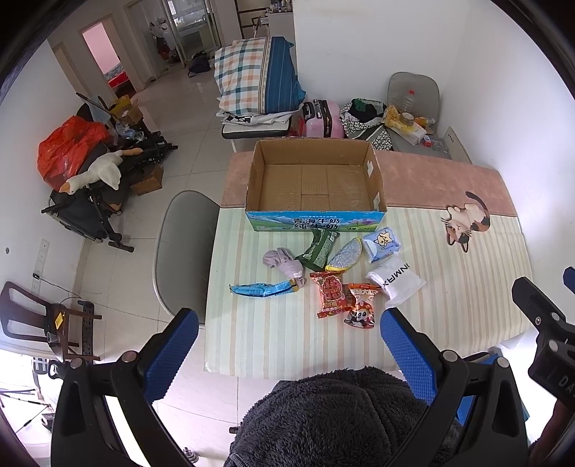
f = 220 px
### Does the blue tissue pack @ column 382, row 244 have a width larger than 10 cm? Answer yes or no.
No

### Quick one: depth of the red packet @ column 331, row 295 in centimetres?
About 48.7 cm

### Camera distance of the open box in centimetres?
About 63.0 cm

